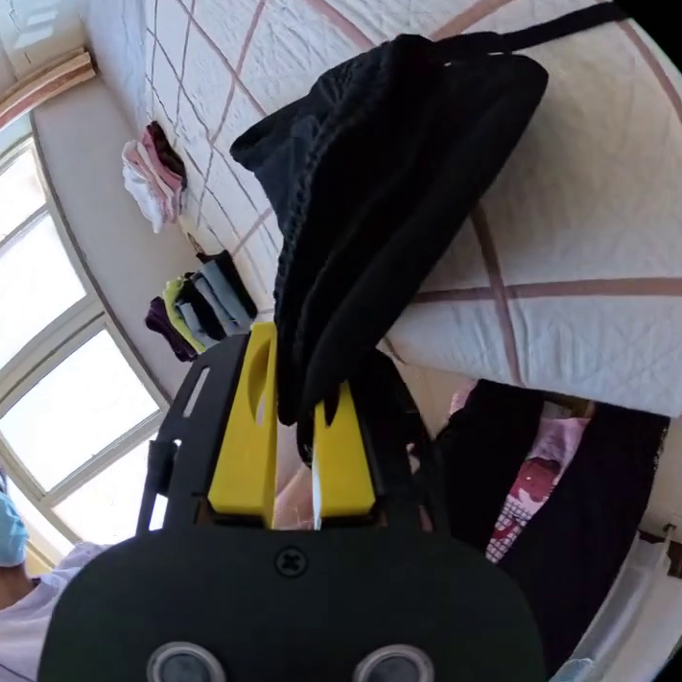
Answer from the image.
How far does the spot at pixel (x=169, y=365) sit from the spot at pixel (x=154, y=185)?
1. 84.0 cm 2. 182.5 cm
1. 84.0 cm

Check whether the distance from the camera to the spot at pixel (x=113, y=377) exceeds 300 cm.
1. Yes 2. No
2. No

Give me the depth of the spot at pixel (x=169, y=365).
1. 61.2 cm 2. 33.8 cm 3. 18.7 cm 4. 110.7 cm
4. 110.7 cm

